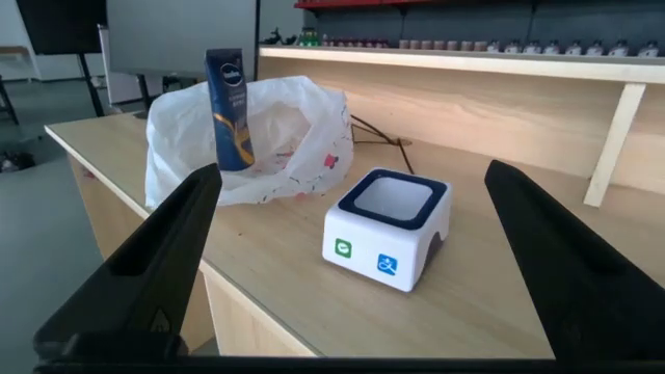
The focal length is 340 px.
Looking at this photo directly, which side of the picture is the blue tube at pixel 227,84 on, right or left?
left
Suppose someone pokes the blue tube at pixel 227,84 so it slides left in the picture; does it go away from the centre or toward the centre of the frame?
away from the centre
